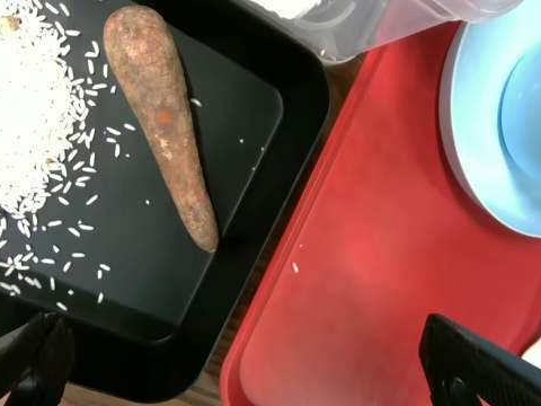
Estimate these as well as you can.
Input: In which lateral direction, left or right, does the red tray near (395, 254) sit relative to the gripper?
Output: Right.
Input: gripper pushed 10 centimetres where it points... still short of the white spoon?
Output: Yes.
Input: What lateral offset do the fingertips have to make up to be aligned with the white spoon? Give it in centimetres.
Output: 22.5 centimetres right.
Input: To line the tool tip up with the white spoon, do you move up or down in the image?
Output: Down.
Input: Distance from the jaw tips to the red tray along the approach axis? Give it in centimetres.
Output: Around 13.3 centimetres.
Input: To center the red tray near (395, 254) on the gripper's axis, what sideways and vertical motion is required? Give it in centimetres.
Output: 10.0 centimetres right and 6.5 centimetres down.
